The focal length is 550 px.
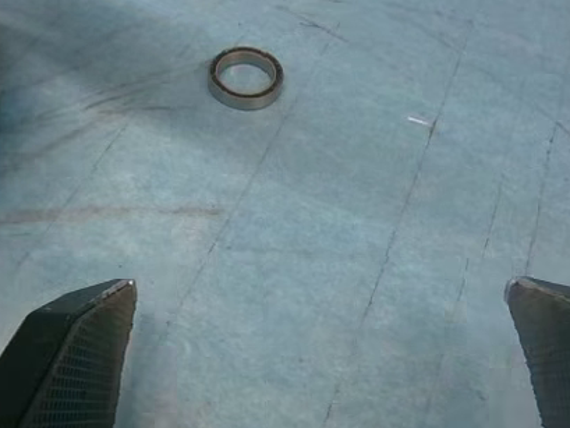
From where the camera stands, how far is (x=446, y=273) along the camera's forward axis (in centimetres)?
13.6

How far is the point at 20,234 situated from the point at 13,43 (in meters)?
0.064

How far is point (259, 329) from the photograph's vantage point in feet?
0.399

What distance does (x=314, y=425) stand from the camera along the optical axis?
113 millimetres

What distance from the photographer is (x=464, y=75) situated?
175mm

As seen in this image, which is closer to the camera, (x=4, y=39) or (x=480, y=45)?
(x=4, y=39)

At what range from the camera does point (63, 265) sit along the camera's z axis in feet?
0.400

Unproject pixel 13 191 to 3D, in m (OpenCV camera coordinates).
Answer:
(-0.066, -0.005, 0.130)

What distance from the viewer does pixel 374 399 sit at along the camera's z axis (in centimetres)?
11.7

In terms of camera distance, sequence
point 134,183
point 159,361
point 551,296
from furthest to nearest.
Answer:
point 134,183
point 159,361
point 551,296

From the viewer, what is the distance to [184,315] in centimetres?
12.0

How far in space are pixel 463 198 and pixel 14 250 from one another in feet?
0.373

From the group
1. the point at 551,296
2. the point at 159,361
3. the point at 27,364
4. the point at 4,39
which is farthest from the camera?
the point at 4,39

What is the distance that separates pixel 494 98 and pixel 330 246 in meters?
0.077

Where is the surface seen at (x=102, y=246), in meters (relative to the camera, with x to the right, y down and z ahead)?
(-0.042, 0.008, 0.126)

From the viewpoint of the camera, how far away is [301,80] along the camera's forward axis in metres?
0.164

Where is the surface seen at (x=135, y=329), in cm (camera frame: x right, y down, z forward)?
(-3.2, 2.5, 11.7)

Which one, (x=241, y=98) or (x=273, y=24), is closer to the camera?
(x=241, y=98)

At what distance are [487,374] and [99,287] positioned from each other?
0.086 metres

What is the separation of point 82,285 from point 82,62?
70mm

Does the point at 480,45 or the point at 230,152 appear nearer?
the point at 230,152

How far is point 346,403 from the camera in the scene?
4.57 inches

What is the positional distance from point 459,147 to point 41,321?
4.85 inches
